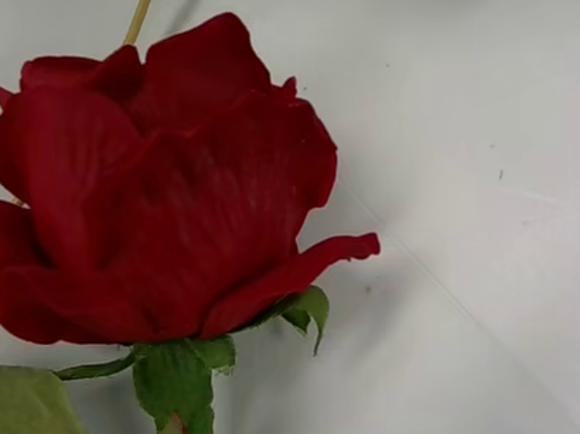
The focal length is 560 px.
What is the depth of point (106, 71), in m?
0.101
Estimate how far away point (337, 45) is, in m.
0.178
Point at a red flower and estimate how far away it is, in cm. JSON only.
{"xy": [191, 185], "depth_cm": 9.9}
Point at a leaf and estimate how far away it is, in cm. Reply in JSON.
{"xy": [26, 424], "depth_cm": 11.8}
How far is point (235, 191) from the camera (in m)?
0.103
